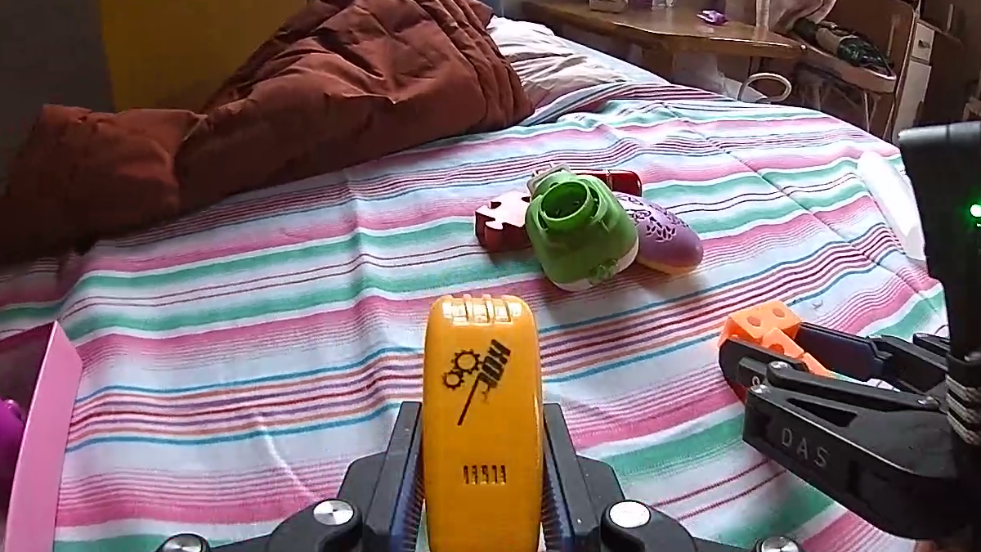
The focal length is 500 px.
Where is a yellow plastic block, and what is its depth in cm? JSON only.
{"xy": [483, 479], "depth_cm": 9.4}
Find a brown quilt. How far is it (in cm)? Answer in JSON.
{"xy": [392, 62], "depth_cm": 41.6}
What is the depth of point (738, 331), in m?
0.21
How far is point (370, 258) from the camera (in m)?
0.27
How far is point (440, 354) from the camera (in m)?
0.11
